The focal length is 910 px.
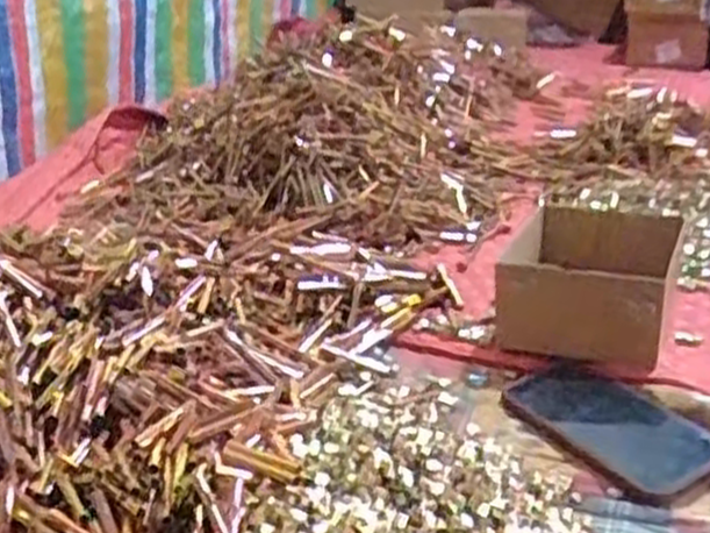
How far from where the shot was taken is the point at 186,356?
2.103ft

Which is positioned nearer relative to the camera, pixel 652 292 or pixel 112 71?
pixel 652 292

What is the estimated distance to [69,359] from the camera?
65.2 centimetres

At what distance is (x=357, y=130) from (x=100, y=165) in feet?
1.333

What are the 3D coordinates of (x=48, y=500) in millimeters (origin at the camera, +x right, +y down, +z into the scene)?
(-181, 139, 533)

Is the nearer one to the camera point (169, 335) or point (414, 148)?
point (169, 335)

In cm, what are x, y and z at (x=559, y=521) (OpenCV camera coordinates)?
(12.4, 15.4, 55.9)

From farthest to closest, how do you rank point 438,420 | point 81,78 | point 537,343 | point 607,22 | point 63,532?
point 607,22 → point 81,78 → point 537,343 → point 438,420 → point 63,532

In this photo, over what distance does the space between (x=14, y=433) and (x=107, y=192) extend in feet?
1.773

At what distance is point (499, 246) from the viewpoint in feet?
3.117

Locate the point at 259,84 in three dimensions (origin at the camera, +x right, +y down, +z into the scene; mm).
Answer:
(-114, -218, 1093)

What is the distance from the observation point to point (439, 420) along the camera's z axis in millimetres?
661

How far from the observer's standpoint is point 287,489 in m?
0.520

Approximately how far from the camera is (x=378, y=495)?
55.7 cm

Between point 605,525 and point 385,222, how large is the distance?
43.6cm

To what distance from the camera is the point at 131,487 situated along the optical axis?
0.523 meters

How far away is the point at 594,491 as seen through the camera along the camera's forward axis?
1.942 ft

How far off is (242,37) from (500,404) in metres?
0.976

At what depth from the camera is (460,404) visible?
0.689 meters

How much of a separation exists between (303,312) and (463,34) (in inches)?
35.97

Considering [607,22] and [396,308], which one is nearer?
[396,308]

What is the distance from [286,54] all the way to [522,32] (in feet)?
2.189

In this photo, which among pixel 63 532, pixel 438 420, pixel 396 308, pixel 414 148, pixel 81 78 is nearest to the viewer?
pixel 63 532
